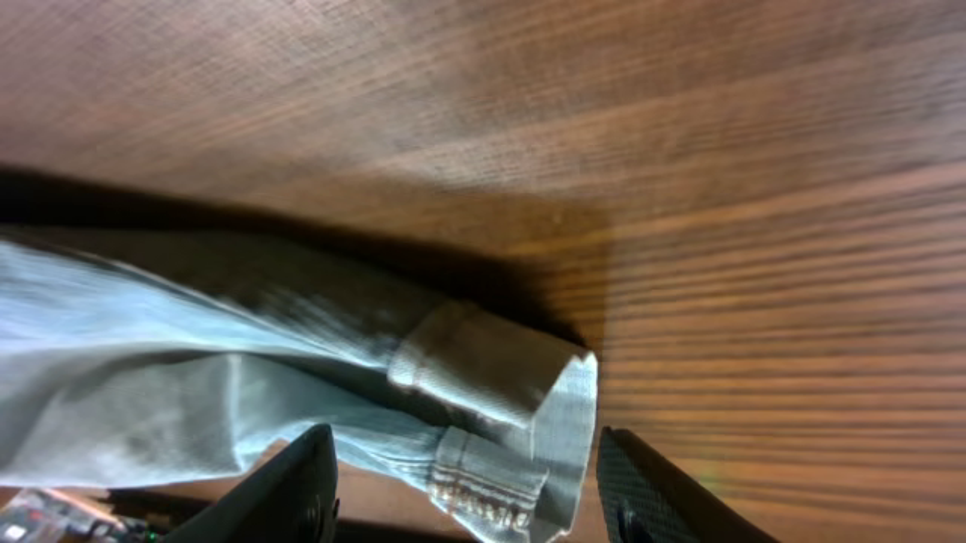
Prompt: What's the horizontal offset of the denim from the tool tip in this view?
A. right by 10cm B. left by 10cm
Response: B

Prompt: By how much should the gripper move forward to bring its tips level with the denim?
A. 12cm B. 8cm
Response: B

